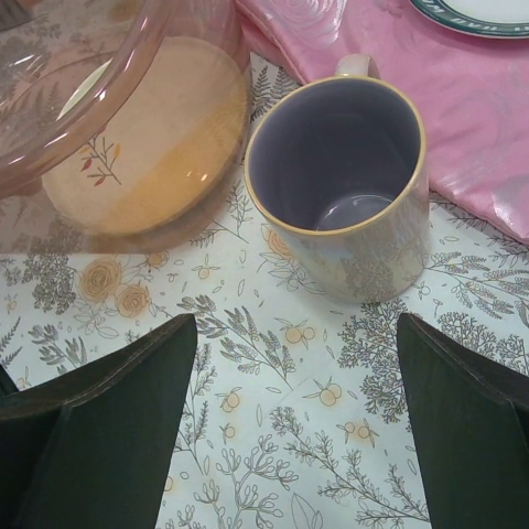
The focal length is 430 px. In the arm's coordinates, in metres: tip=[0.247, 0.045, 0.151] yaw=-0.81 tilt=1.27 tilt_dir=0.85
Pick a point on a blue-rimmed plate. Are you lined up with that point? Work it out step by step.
Blue-rimmed plate: pixel (505, 19)
Spot straight below the gripper: (356, 380)
Offset right in the image ≈ 0.127 m
Offset up in the image ≈ 0.257 m
Image right, in the arm's axes = (cos(yaw), sin(yaw)) = (cos(-0.81), sin(-0.81)) = (0.689, -0.724)
Image up, in the arm's axes = (-sin(yaw), cos(yaw)) = (0.724, 0.689)
Move = offset right × image right + offset up × image up = 0.127 × (0.689, -0.724) + 0.257 × (0.724, 0.689) = (0.274, 0.085) m
New position = tip + move = (0.247, 0.045) + (0.274, 0.085) = (0.521, 0.130) m
Length of the move = √(0.274² + 0.085²) = 0.287 m
Lined up (within 0.02 m)? 0.287 ≥ 0.02, so no
